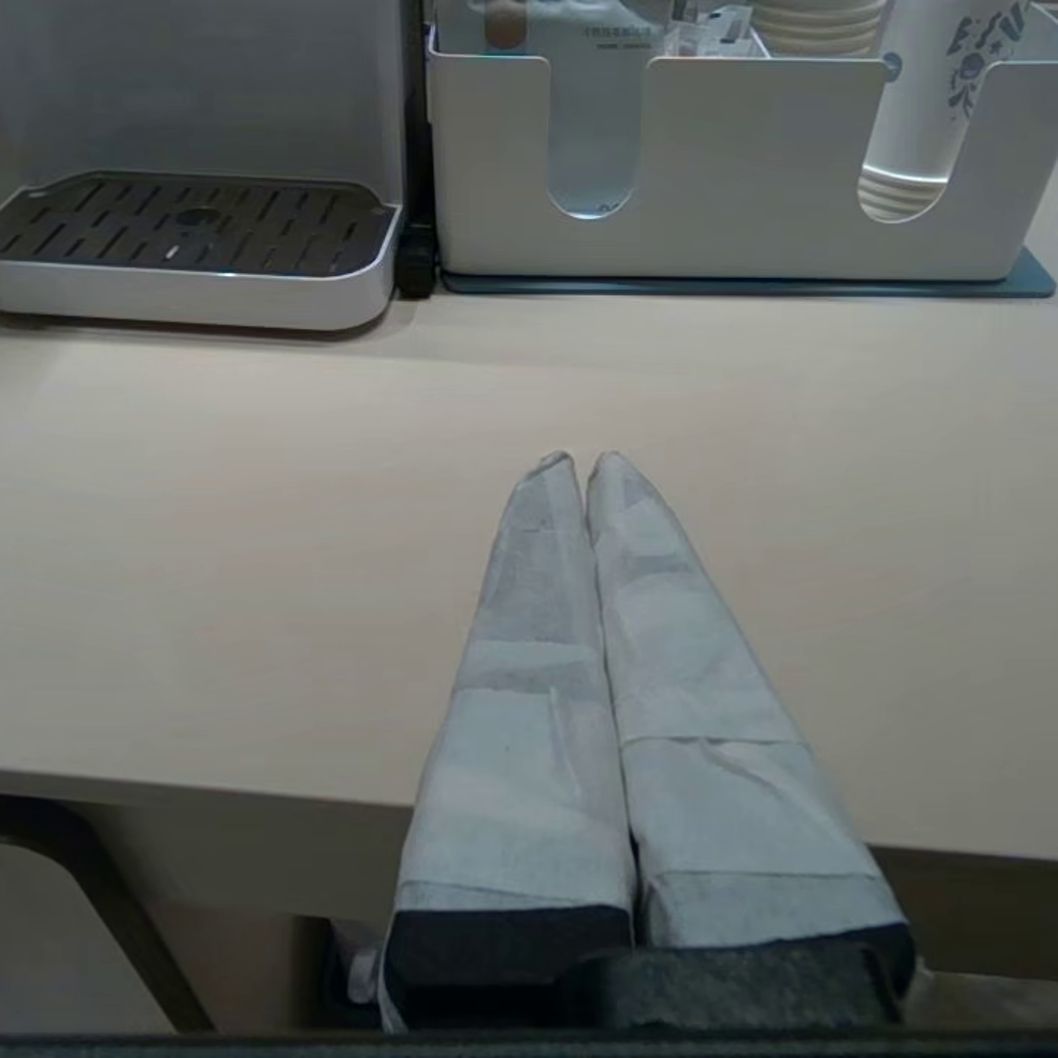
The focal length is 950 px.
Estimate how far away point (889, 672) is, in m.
0.297
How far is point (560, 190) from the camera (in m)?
0.434
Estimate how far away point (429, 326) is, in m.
0.435
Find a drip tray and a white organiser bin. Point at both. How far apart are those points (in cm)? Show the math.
Drip tray: at (228, 252), depth ≈ 42.4 cm
White organiser bin: at (744, 210), depth ≈ 43.5 cm
Difference across the image ≈ 23.4 cm
Depth difference = 43.5 − 42.4 = 1.1 cm
Total distance = √(difference across the image² + depth difference²) = √(23.4² + 1.1²) = 23.4 cm
